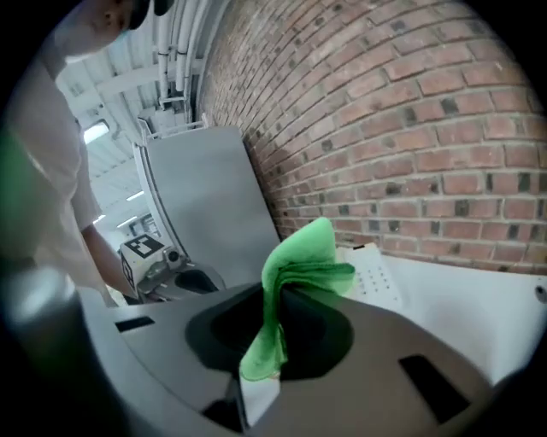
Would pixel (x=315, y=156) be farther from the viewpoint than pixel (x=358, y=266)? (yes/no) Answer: Yes
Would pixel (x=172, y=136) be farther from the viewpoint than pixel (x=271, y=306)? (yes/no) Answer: Yes
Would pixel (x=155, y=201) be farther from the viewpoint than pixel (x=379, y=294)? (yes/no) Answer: Yes
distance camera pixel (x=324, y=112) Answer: About 326mm
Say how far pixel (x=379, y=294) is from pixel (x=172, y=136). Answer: About 950mm
